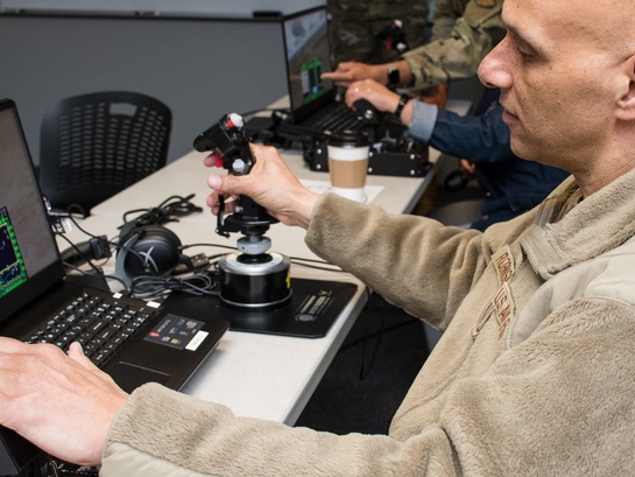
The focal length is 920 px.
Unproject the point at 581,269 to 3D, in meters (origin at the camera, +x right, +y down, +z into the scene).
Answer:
(0.27, 0.03, 0.91)

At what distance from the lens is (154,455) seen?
2.85ft

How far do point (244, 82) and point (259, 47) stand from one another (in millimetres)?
200

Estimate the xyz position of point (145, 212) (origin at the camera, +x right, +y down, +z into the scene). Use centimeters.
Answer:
(-39, -6, 208)

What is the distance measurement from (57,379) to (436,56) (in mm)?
2247

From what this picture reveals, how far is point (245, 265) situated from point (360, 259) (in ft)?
0.62

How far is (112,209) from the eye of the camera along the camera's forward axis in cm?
219

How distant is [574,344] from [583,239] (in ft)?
0.62

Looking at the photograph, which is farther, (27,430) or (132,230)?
(132,230)

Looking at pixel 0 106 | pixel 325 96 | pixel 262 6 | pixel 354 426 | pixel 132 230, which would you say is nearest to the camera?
pixel 0 106

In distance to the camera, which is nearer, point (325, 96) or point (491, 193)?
point (491, 193)

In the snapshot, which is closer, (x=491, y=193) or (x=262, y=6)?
(x=491, y=193)

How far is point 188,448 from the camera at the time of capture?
87 cm

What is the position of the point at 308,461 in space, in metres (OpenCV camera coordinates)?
(-0.01, 0.20, 0.84)

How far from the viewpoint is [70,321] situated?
139 centimetres

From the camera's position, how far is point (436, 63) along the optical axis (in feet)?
9.79

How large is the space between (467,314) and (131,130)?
6.35ft

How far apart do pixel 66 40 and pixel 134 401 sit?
4.37m

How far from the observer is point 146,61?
4861mm

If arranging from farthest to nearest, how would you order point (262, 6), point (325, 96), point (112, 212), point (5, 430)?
point (262, 6)
point (325, 96)
point (112, 212)
point (5, 430)

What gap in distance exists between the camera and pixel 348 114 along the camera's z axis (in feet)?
9.83

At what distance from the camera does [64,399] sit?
3.06ft

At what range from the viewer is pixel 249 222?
156cm
